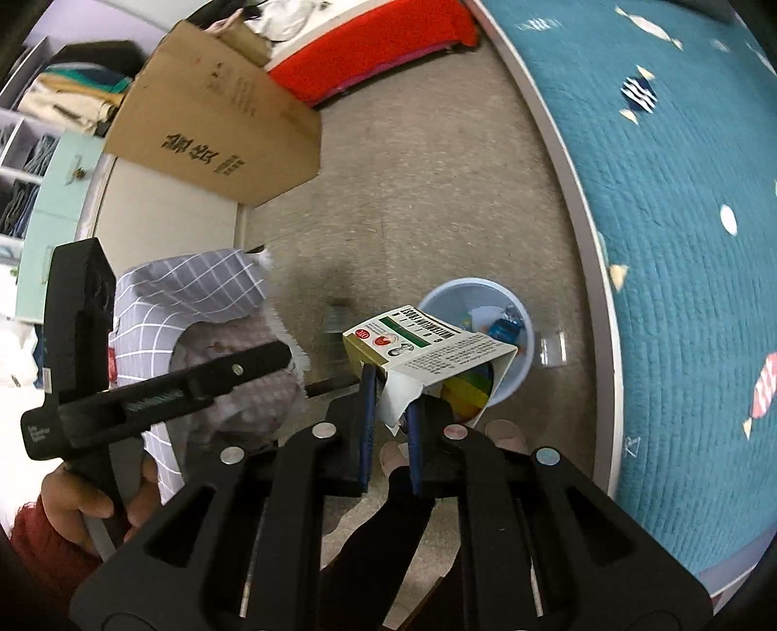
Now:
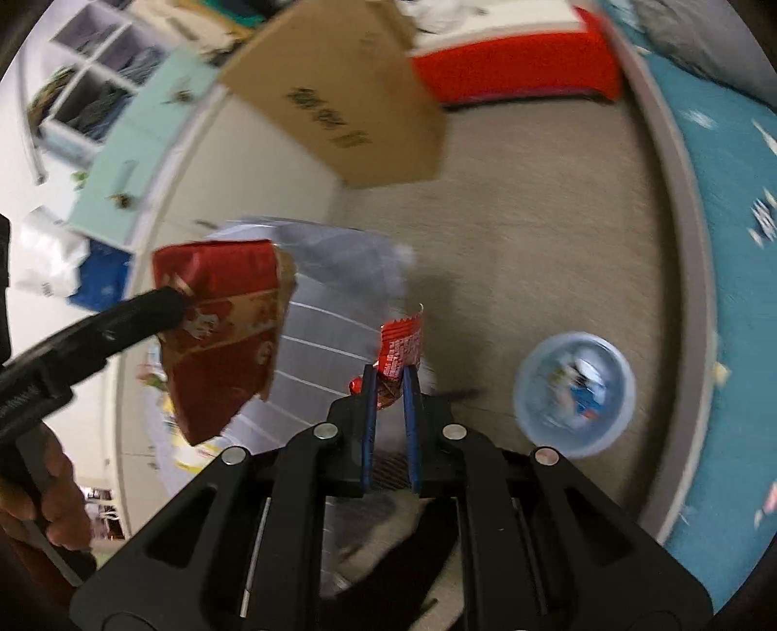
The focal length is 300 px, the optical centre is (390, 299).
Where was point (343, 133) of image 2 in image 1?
[221, 162]
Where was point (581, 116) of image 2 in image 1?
[445, 72]
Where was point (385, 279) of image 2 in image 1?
[254, 285]
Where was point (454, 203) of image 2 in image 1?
[337, 193]
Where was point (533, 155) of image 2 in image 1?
[402, 124]
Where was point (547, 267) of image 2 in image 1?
[433, 226]
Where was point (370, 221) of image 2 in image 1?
[271, 234]
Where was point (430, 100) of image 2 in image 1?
[299, 104]
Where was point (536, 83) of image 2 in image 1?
[391, 55]
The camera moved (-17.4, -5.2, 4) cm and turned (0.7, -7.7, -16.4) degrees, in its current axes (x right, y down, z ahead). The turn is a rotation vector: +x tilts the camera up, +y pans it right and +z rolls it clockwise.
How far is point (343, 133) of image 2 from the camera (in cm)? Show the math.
In image 1: (221, 162)
Lens distortion: too large to triangulate
Estimated depth ≈ 96.1 cm
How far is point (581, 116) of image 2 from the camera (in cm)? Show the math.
In image 1: (445, 72)
Lens distortion: too large to triangulate
Estimated depth ≈ 84.1 cm
